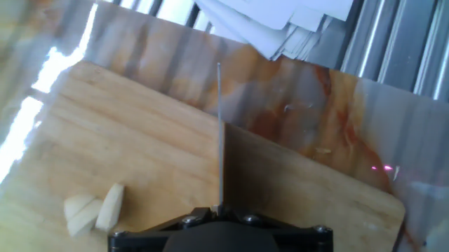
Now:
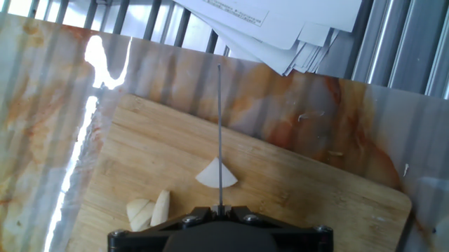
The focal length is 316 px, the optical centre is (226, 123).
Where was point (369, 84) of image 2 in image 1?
[360, 77]
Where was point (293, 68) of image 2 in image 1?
[282, 53]
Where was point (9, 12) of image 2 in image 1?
out of view
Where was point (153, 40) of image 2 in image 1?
[123, 5]
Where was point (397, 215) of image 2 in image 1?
[390, 222]
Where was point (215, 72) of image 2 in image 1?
[193, 49]
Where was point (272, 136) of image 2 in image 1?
[254, 126]
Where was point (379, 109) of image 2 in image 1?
[370, 106]
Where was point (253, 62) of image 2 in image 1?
[238, 43]
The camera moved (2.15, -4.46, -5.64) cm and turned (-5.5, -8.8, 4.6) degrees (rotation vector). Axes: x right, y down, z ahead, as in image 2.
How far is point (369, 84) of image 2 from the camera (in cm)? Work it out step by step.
Same point in image 1: (360, 77)
Lens distortion: small
Corrected for the turn = (360, 77) rotated by (5.5, 8.8, -4.6) degrees = (420, 26)
Shift in y = 26 - 84 = -58 px
Pixels from centre = 26 - 123 = -97 px
Depth = (focal length · move down - pixels from centre · move ahead) / shift = (316 · (-4.46) - (-97) · (-5.64)) / (-58) = (-1409.36 - 547.08) / (-58) = -1956.44 / (-58) = 33.7 cm
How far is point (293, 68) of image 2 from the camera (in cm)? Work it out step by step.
Same point in image 1: (282, 53)
Lens distortion: small
Corrected for the turn = (282, 53) rotated by (5.5, 8.8, -4.6) degrees = (329, 10)
Shift in y = 10 - 68 = -58 px
Pixels from centre = 10 - 123 = -113 px
Depth = (focal length · move down - pixels from centre · move ahead) / shift = (316 · (-4.46) - (-113) · (-5.64)) / (-58) = (-1409.36 - 637.32) / (-58) = -2046.68 / (-58) = 35.3 cm
